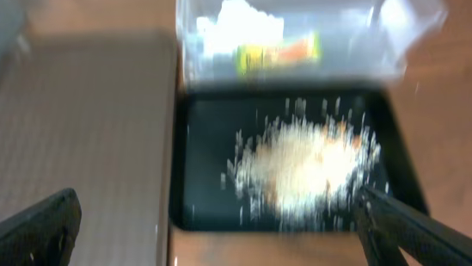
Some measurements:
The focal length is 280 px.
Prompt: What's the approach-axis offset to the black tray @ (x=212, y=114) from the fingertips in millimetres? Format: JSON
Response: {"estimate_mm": 283}

